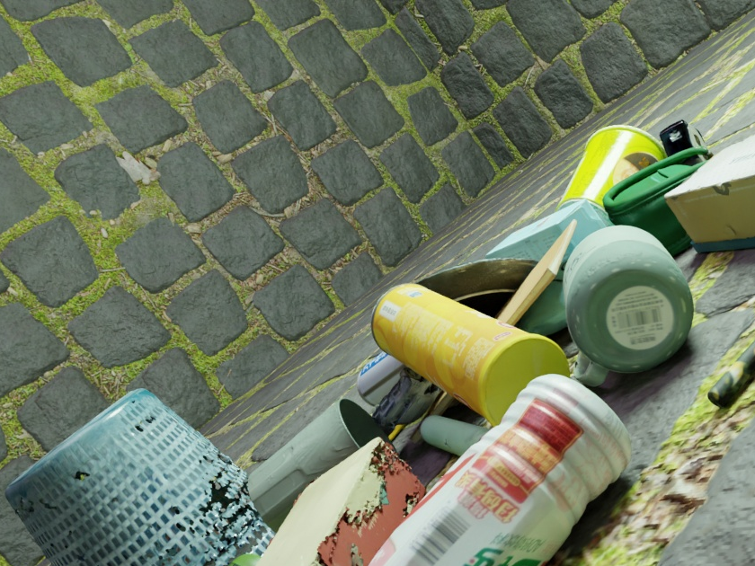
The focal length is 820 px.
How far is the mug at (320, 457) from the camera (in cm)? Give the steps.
Opposite edges: (255, 507), (370, 414)
Actual size parallel to the image plane ≈ 12.8 cm
Size in the image = √((370 - 255)² + (507 - 414)²) = 148 px
Depth = focal length · actual size / size in the image = 820 · 12.8 / 148 = 70.9 cm
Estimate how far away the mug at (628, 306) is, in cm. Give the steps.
Opposite edges: (627, 225), (627, 374)
Actual size parallel to the image plane ≈ 10.2 cm
Size in the image = 374 - 225 = 149 px
Depth = focal length · actual size / size in the image = 820 · 10.2 / 149 = 56.1 cm
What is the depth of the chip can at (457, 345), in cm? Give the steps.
Opposite edges: (374, 309), (568, 374)
Actual size parallel to the image plane ≈ 16.1 cm
Size in the image = √((568 - 374)² + (374 - 309)²) = 205 px
Depth = focal length · actual size / size in the image = 820 · 16.1 / 205 = 64.4 cm
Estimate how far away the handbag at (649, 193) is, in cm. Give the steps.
Opposite edges: (610, 220), (711, 155)
Actual size parallel to the image plane ≈ 11.3 cm
Size in the image = √((711 - 610)² + (220 - 155)²) = 120 px
Depth = focal length · actual size / size in the image = 820 · 11.3 / 120 = 77.2 cm
